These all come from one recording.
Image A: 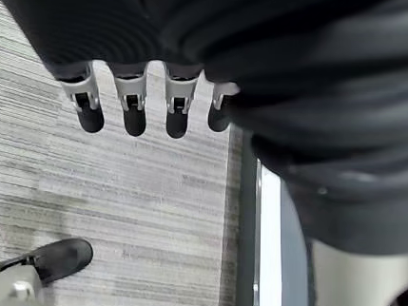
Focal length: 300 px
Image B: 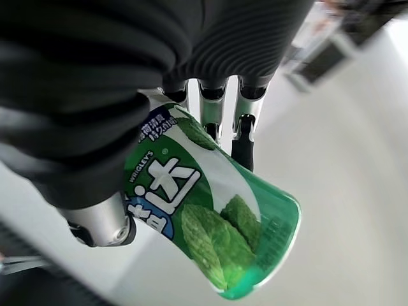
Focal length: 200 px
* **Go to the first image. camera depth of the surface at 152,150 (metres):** 0.665
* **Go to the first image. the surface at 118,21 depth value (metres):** 0.074
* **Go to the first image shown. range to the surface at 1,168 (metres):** 0.519
